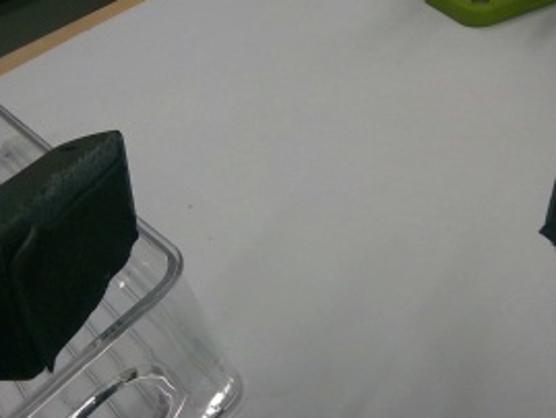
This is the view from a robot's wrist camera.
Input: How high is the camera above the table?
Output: Around 162 mm
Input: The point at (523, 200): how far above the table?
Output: Around 0 mm
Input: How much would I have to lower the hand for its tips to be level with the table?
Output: Around 92 mm
